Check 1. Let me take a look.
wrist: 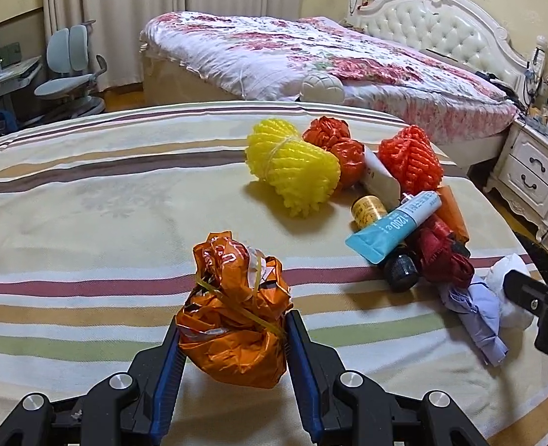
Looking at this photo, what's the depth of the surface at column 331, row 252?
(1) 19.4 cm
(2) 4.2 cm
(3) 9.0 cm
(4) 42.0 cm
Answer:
(1) 19.4 cm
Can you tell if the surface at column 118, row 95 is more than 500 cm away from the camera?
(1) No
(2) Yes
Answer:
(1) No
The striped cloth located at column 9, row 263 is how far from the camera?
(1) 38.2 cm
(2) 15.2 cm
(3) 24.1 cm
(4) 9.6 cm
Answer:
(2) 15.2 cm
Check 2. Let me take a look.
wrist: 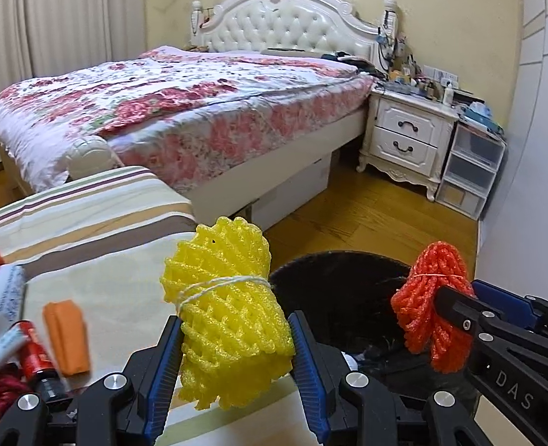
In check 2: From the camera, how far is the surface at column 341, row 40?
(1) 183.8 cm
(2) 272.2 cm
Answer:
(1) 183.8 cm
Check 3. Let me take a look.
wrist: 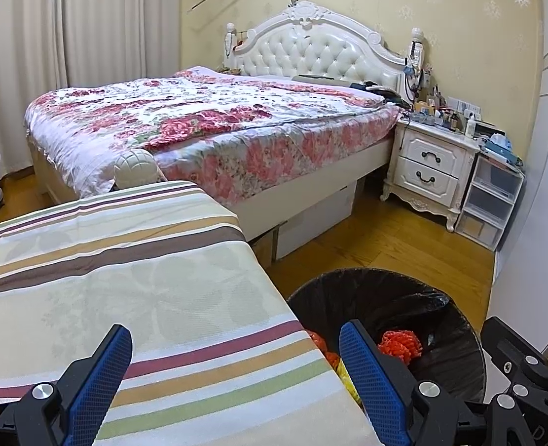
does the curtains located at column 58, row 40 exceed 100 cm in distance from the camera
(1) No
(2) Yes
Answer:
(2) Yes
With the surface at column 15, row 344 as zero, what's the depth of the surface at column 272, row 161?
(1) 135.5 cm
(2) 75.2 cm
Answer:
(2) 75.2 cm
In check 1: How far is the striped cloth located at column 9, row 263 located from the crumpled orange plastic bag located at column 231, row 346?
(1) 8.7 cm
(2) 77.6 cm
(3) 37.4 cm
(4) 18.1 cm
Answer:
(4) 18.1 cm
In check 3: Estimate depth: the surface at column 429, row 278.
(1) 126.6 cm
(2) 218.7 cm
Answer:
(1) 126.6 cm
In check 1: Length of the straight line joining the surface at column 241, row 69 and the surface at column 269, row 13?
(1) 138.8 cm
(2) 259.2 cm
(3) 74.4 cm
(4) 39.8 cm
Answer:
(2) 259.2 cm
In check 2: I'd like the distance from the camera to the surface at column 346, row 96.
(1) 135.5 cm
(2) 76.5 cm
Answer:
(1) 135.5 cm
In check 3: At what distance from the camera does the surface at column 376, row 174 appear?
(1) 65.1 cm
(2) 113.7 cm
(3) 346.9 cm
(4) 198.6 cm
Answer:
(4) 198.6 cm
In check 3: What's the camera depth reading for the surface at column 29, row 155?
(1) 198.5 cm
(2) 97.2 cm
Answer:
(1) 198.5 cm
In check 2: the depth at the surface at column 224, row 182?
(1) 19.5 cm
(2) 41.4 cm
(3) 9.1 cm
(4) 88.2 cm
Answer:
(4) 88.2 cm
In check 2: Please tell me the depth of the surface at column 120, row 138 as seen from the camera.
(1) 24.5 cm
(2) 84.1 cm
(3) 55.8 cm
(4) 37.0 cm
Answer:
(3) 55.8 cm
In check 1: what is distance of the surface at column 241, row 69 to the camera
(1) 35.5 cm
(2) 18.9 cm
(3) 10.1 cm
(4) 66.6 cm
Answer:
(4) 66.6 cm
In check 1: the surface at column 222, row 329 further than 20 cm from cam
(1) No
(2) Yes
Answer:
(1) No
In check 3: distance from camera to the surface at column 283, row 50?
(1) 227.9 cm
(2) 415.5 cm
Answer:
(1) 227.9 cm
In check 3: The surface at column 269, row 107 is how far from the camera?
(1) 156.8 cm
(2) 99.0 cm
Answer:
(2) 99.0 cm
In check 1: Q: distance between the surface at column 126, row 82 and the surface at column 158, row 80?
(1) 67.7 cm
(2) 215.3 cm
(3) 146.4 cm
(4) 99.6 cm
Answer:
(4) 99.6 cm
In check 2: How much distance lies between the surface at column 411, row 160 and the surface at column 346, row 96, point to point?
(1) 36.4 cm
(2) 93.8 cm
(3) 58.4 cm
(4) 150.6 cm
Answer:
(3) 58.4 cm
